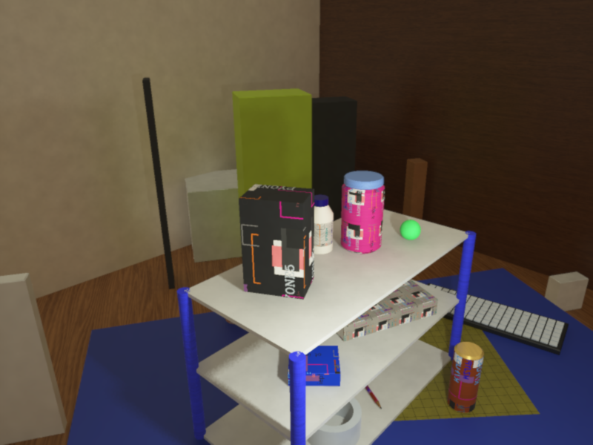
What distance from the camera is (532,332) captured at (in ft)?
3.75

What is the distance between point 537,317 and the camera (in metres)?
1.20

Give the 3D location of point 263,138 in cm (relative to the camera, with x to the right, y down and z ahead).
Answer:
(-18.3, -46.6, 264.9)

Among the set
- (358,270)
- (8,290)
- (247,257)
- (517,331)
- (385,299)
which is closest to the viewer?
(247,257)

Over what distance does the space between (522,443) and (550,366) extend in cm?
25.9

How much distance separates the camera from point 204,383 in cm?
101.5

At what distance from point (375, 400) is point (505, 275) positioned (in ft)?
2.31

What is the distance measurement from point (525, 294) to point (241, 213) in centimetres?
97.3

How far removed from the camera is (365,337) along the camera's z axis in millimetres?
898

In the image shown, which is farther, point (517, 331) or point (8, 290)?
point (8, 290)

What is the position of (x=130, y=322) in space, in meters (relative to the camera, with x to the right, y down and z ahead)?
(-0.944, 0.570, 2.716)

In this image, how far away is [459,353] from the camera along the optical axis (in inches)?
34.98

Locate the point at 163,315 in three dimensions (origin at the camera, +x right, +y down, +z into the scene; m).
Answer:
(-0.774, 0.541, 2.782)

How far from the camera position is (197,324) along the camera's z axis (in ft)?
3.98

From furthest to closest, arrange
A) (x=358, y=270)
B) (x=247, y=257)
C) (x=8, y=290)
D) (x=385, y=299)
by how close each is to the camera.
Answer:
(x=8, y=290) → (x=385, y=299) → (x=358, y=270) → (x=247, y=257)

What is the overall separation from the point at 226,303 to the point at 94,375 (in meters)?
0.50

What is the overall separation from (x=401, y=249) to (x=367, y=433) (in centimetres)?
34.3

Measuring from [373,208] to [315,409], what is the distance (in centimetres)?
34.7

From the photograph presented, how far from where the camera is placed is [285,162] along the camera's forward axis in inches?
107.68

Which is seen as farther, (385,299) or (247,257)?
(385,299)

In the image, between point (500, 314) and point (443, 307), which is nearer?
point (443, 307)

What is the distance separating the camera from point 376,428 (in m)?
0.89

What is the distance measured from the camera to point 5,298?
171.2cm
